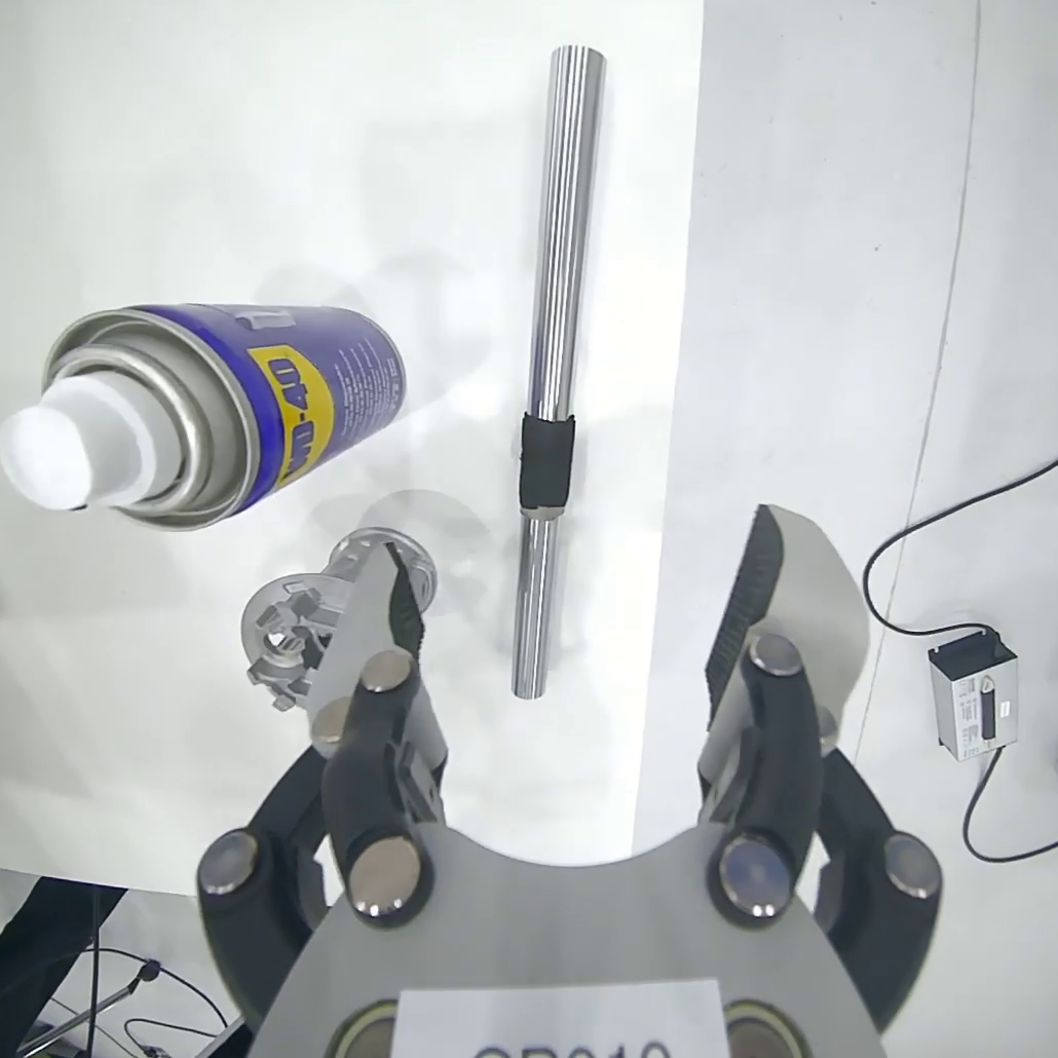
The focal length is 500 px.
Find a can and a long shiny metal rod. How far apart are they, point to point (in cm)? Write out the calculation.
Can: pixel (263, 392), depth ≈ 10.0 cm
Long shiny metal rod: pixel (578, 69), depth ≈ 14.0 cm
Gap in the image plane ≈ 12.6 cm
Depth gap = 14.0 − 10.0 = 4.0 cm
Straight-line distance = √(gap in the image plane² + depth gap²) = √(12.6² + 4.0²) = 13.2 cm
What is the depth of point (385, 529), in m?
0.203
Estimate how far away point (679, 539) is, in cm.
83.8
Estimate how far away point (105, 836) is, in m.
0.284
